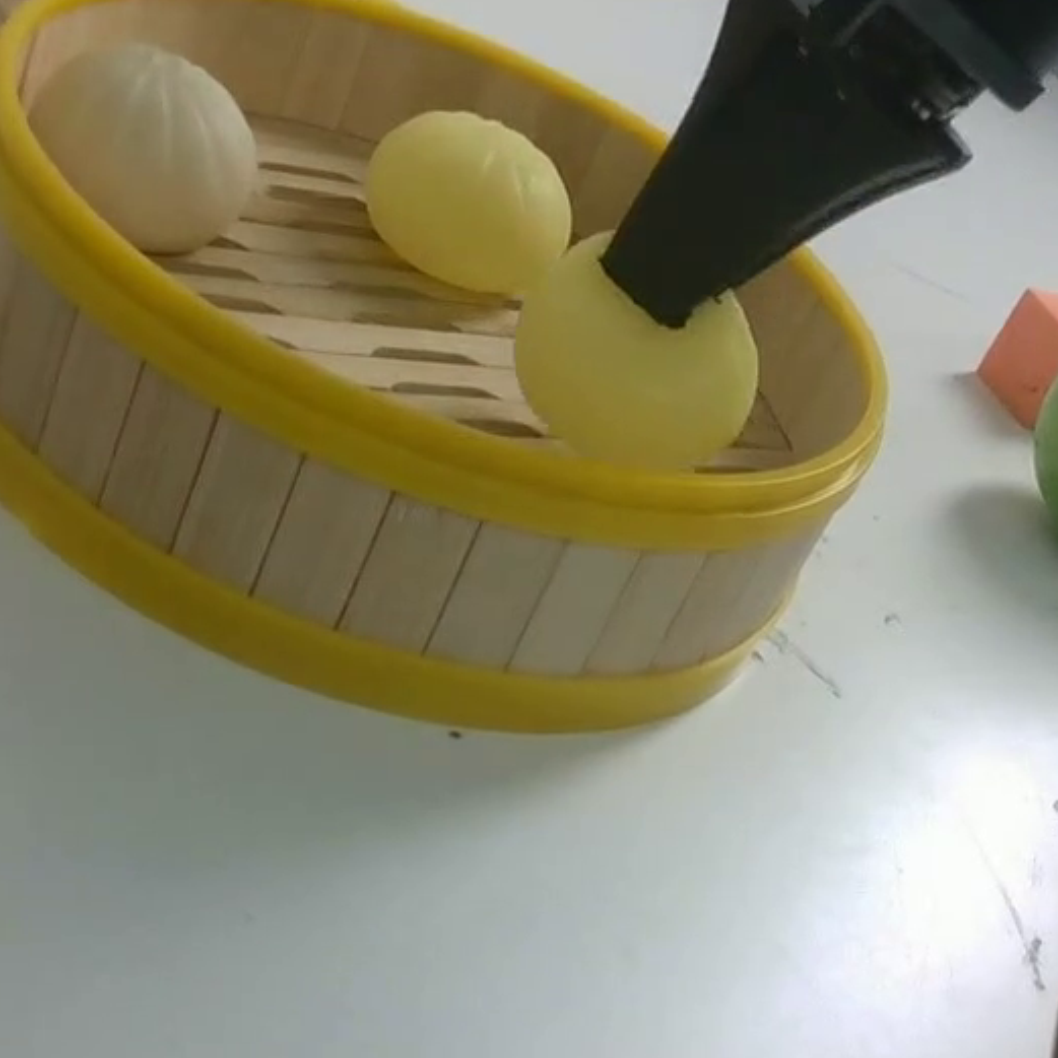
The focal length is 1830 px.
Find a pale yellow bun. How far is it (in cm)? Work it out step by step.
Location: (468, 200)
Edges: (427, 275), (510, 129)
Span in pixels = sqrt((510 - 427)**2 + (275 - 129)**2) = 168 px
Physical span ~ 4.3 cm
Depth = focal length * physical span / span in pixels = 1830 * 4.3 / 168 = 46.8 cm
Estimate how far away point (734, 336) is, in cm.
41.2
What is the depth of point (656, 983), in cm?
35.5
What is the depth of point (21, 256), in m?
0.365
